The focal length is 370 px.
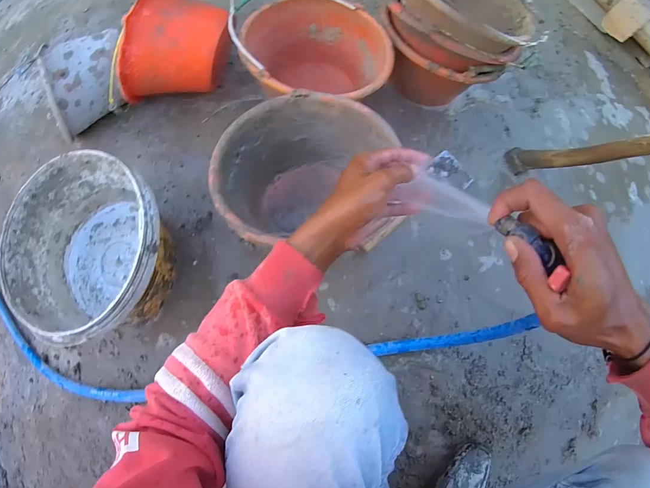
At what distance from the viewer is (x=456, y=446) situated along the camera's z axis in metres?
0.57

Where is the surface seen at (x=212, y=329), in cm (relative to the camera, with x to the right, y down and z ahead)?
(-10.2, 7.7, 31.5)

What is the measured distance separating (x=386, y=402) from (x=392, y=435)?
3.3 centimetres

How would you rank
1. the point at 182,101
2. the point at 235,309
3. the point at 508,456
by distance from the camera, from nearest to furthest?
the point at 235,309
the point at 508,456
the point at 182,101

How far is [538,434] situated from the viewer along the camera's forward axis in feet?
1.96

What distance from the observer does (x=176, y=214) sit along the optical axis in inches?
27.80

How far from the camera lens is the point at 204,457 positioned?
0.26 meters

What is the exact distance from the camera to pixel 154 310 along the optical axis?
0.62 metres

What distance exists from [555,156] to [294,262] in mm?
582

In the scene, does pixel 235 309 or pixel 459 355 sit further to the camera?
pixel 459 355

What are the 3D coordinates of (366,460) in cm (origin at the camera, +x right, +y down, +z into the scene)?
(2.8, 14.0, 20.7)

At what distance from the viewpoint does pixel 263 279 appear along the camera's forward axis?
1.078ft

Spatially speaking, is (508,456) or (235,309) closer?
(235,309)

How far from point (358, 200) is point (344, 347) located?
160 millimetres

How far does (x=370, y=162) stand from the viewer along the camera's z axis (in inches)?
14.98

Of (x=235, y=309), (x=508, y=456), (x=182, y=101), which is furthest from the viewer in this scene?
(x=182, y=101)

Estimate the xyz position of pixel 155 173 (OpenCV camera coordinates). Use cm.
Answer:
(-36.6, -15.8, 72.3)

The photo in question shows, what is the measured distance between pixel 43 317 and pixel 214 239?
365 millimetres

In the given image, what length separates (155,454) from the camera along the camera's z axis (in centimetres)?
22.1

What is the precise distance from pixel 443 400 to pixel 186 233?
0.59 meters

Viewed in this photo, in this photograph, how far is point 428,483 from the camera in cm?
54.5

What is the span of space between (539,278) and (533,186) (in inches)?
2.33

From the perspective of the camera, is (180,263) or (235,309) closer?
(235,309)
